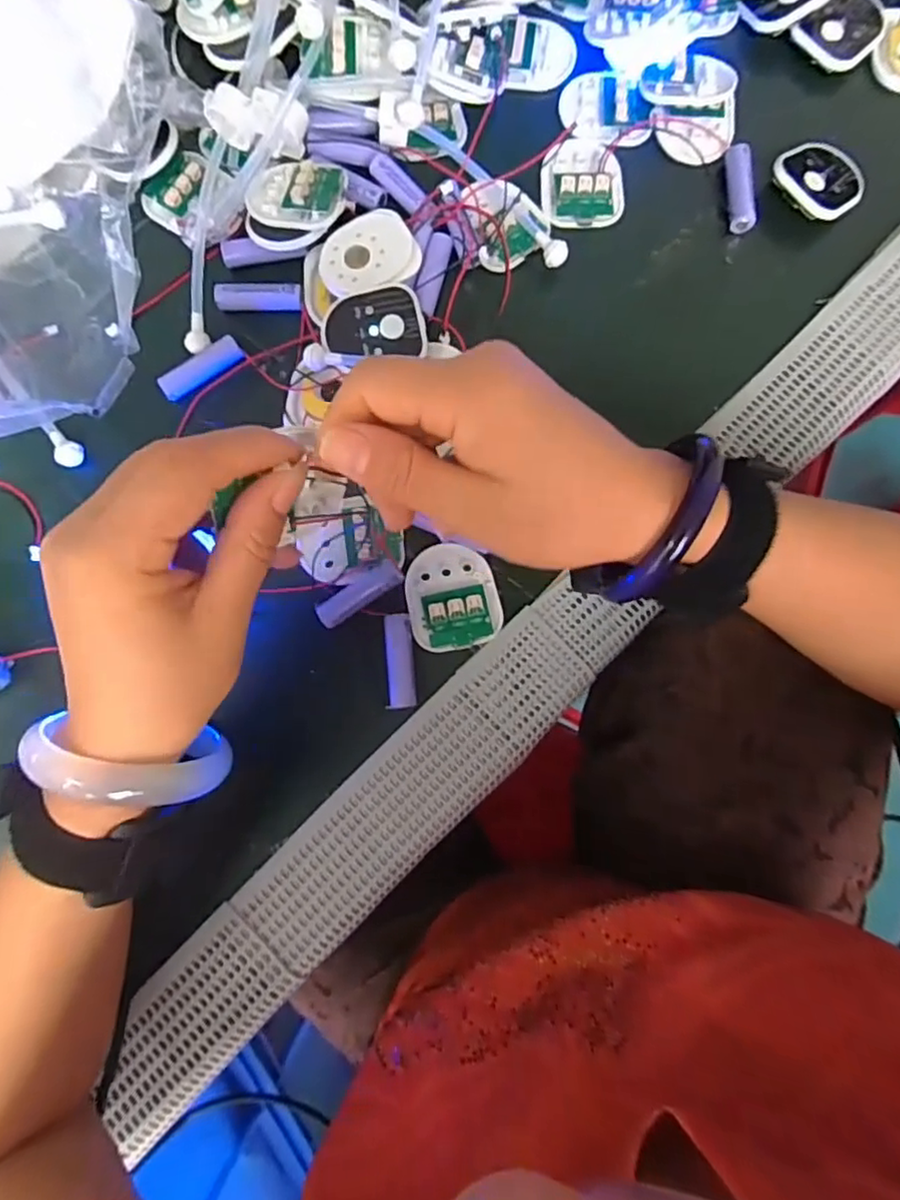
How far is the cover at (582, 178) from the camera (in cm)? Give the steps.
Opposite edges: (582, 138), (582, 230)
Physical size ≈ 5.6 cm
Size in the image = 230 − 138 = 92 px
Focal length ≈ 620 px
Distance = focal length × physical size / size in the image = 620 × 5.6 / 92 = 37.7 cm
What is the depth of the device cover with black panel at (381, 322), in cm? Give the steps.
Opposite edges: (320, 330), (427, 330)
Physical size ≈ 6.1 cm
Size in the image = 427 − 320 = 107 px
Distance = focal length × physical size / size in the image = 620 × 6.1 / 107 = 35.3 cm
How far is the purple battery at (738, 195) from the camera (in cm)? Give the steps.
Opposite edges: (735, 144), (743, 235)
Physical size ≈ 5.6 cm
Size in the image = √((743 − 735)² + (235 − 144)²) = 91 px
Distance = focal length × physical size / size in the image = 620 × 5.6 / 91 = 38.2 cm
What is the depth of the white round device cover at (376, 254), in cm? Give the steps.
Opposite edges: (318, 270), (419, 245)
Physical size ≈ 6.0 cm
Size in the image = √((419 − 318)² + (270 − 245)²) = 104 px
Distance = focal length × physical size / size in the image = 620 × 6.0 / 104 = 35.8 cm
